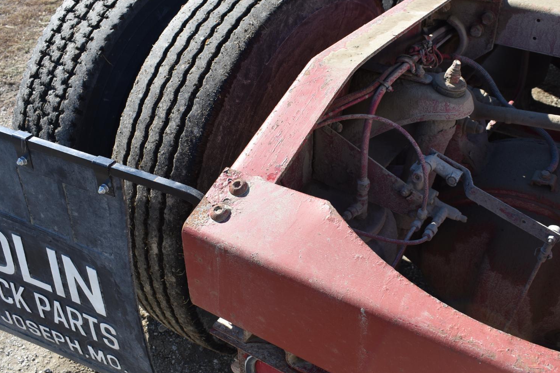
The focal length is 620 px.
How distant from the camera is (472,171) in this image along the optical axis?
7.43 ft

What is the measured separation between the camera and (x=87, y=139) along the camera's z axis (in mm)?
2100

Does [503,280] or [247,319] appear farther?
[503,280]

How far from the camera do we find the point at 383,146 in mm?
2128

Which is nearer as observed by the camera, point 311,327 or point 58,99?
point 311,327

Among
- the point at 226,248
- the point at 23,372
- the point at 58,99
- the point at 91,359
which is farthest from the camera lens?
the point at 23,372

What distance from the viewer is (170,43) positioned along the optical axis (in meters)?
1.98

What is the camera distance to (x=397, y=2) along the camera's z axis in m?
3.12

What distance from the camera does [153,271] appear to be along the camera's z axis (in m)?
1.96

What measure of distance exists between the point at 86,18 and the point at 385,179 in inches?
48.0

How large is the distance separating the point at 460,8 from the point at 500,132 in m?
0.71

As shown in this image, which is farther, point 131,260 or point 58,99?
point 58,99

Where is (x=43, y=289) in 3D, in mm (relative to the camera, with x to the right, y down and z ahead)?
(-603, 262, 1595)

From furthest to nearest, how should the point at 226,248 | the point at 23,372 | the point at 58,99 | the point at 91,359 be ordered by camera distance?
the point at 23,372, the point at 58,99, the point at 91,359, the point at 226,248

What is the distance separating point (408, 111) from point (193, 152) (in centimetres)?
70

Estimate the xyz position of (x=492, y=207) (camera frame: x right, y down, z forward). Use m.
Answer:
(0.62, 0.06, 1.79)

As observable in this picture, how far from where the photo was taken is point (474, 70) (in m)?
2.55

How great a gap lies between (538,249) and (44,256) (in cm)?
135

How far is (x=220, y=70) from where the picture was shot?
1839 mm

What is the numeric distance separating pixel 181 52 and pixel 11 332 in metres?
0.98

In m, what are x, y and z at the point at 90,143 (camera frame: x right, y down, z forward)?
(-0.64, -0.15, 2.11)

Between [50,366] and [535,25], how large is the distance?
2.31m

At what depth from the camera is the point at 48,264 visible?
1.54 m
